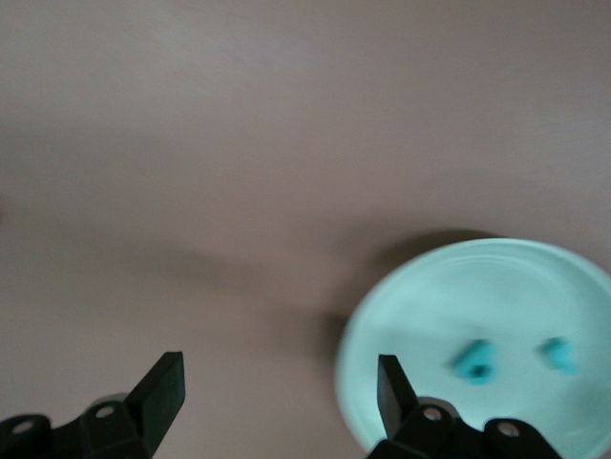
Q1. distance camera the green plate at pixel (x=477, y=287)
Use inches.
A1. About 10.2 inches

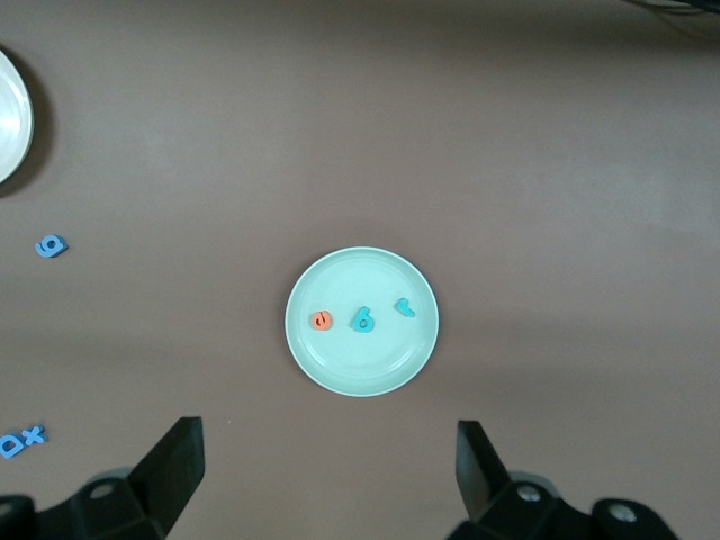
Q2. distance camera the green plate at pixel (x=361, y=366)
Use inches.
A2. About 23.3 inches

